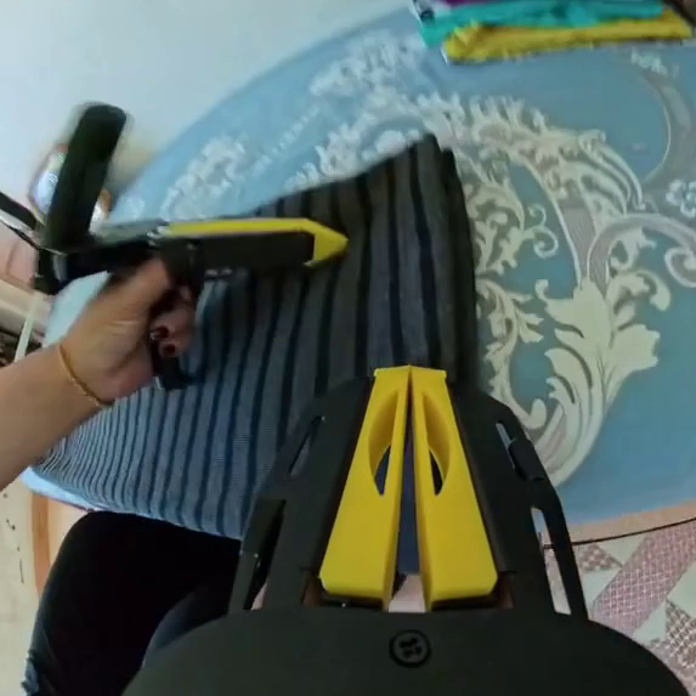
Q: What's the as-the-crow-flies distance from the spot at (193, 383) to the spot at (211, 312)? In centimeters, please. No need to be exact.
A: roughly 8 centimeters
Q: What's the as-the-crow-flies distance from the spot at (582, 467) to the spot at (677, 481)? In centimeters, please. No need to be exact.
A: roughly 7 centimeters
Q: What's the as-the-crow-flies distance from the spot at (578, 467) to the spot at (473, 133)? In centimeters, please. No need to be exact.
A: roughly 34 centimeters
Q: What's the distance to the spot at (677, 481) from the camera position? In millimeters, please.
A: roughly 139 millimeters
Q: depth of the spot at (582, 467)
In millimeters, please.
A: roughly 167 millimeters
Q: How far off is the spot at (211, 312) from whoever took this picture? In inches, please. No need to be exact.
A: roughly 14 inches
